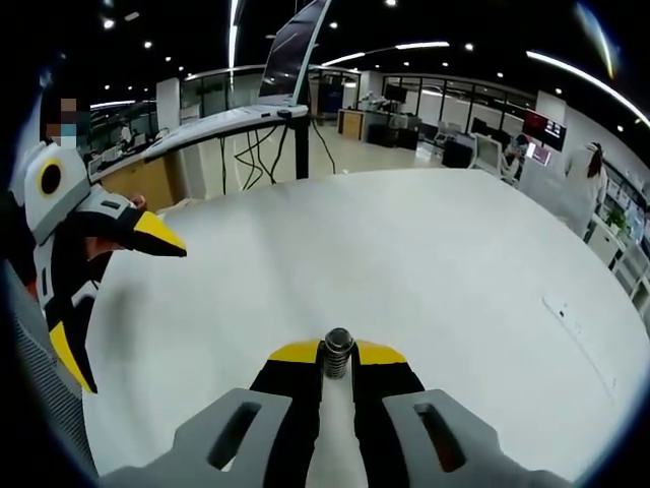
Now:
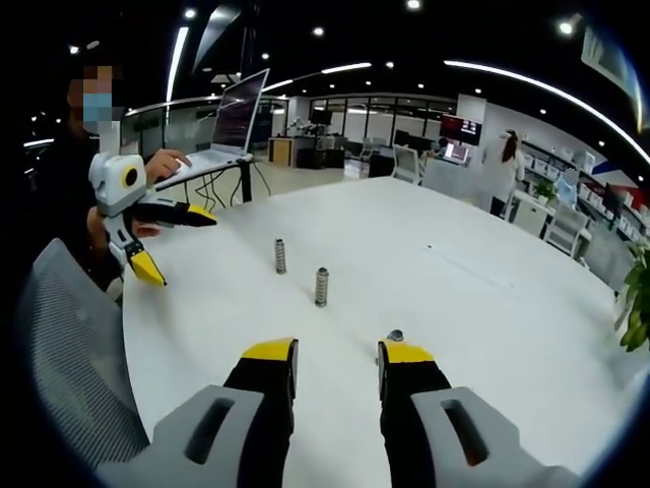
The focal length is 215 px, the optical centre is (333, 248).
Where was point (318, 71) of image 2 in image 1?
[391, 46]
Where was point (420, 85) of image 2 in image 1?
[500, 74]
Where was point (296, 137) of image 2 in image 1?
[367, 112]
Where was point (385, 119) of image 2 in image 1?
[460, 105]
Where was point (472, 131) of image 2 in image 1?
[556, 134]
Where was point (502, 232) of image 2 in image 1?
[602, 281]
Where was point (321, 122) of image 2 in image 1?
[395, 99]
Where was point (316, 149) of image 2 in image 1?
[389, 127]
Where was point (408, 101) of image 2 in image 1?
[486, 89]
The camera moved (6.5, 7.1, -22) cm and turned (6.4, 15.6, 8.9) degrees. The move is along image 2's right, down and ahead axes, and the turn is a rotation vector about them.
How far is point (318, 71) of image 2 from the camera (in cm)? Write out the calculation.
Same point in image 1: (391, 46)
Lens distortion: too large to triangulate
Depth ≈ 399.1 cm
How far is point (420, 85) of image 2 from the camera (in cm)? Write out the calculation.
Same point in image 1: (500, 74)
Lens distortion: too large to triangulate
Depth ≈ 414.7 cm
